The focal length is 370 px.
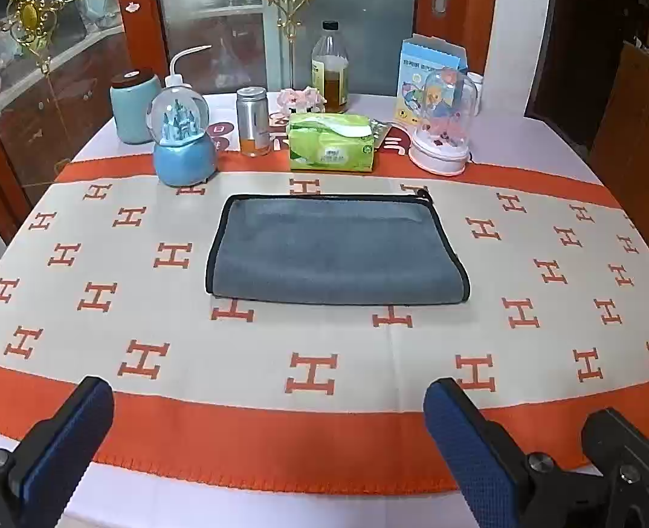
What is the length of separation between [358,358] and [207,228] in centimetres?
26.6

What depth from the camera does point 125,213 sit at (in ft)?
1.641

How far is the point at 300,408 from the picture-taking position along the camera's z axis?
0.328m

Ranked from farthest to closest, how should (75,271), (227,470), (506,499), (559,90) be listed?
1. (559,90)
2. (75,271)
3. (227,470)
4. (506,499)

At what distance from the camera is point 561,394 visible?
345 mm

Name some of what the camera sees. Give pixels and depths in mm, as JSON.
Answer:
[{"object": "metal can", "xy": [254, 120], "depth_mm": 572}, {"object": "grey towel", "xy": [337, 250], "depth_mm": 453}, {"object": "domed toy", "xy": [443, 120], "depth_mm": 558}, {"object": "green tissue pack", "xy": [331, 141], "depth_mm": 551}, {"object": "oil bottle", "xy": [331, 69], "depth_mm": 673}, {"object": "snow globe", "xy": [183, 138], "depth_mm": 508}]

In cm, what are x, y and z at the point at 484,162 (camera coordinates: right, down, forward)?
(31.7, -19.5, 65.9)

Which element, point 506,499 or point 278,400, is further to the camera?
point 278,400

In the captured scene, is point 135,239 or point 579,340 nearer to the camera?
point 579,340

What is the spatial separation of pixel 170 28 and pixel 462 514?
1047 mm

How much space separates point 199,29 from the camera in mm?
738

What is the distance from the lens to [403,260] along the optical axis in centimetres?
44.4

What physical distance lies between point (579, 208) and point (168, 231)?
2.389ft

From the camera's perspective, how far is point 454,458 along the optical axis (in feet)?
0.309

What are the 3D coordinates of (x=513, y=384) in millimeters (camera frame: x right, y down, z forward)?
(210, 126, 354)

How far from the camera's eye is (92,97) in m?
0.847

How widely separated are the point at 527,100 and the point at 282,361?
96.5 centimetres

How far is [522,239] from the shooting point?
515 mm
